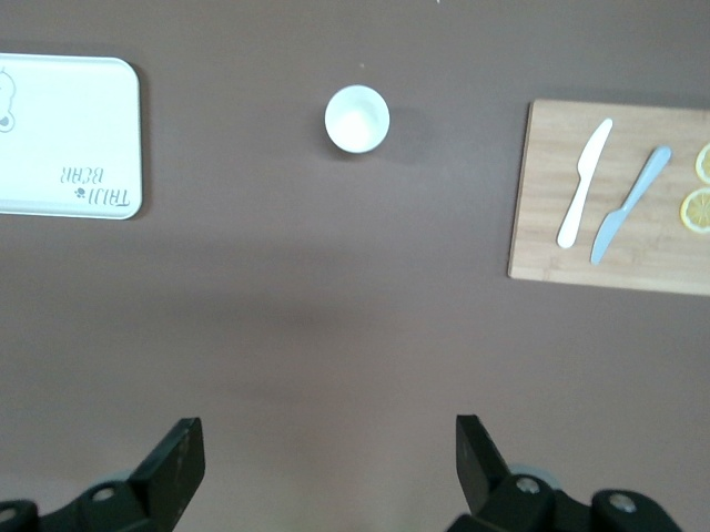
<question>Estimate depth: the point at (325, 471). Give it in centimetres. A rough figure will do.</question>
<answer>67 centimetres</answer>
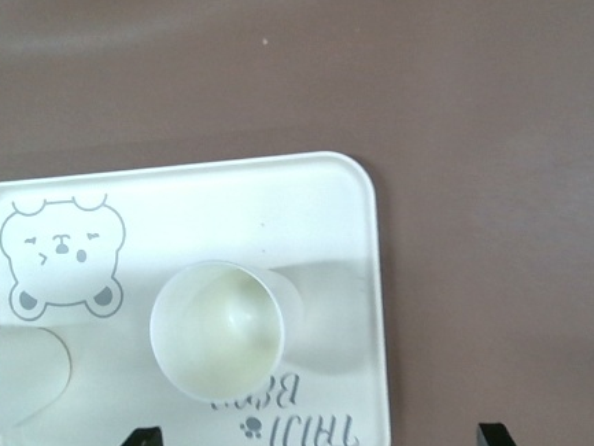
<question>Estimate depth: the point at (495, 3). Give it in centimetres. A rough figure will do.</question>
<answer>34 centimetres</answer>
